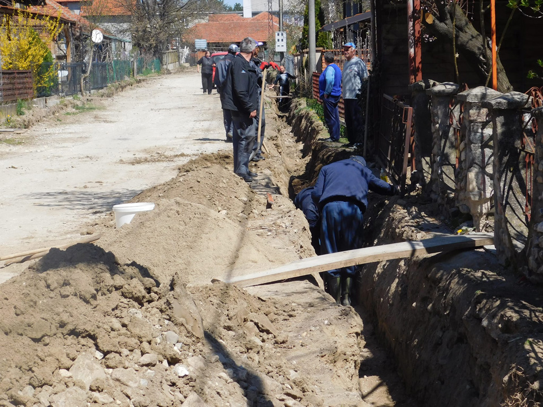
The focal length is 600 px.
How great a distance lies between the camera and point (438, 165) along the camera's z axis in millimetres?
6449

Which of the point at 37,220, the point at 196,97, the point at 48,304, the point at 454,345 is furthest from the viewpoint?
the point at 196,97

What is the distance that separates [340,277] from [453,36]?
10.3 feet

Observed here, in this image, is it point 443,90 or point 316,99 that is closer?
point 443,90

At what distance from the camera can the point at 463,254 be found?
4.99 meters

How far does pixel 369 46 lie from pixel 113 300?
19807 millimetres

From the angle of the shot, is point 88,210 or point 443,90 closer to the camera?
point 443,90

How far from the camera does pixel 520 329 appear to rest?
356 centimetres

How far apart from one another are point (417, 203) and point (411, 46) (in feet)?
9.06

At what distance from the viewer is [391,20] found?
10.3 m

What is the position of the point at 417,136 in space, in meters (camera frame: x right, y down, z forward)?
(1.76, -0.81, 7.26)

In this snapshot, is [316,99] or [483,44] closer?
[483,44]

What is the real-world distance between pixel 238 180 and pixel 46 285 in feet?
17.5

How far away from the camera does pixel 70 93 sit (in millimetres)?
25375

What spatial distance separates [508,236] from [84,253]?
308 centimetres

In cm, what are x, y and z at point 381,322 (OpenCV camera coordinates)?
(111, 121, 607)

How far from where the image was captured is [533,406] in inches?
124

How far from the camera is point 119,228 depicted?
622cm

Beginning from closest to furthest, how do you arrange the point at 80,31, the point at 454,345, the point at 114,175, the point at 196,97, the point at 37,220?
the point at 454,345 < the point at 37,220 < the point at 114,175 < the point at 196,97 < the point at 80,31

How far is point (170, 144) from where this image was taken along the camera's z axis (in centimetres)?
1438

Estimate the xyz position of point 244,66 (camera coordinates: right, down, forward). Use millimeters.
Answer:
(-385, -1959, 8594)

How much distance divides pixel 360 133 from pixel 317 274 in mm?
5787

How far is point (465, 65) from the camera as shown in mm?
11086
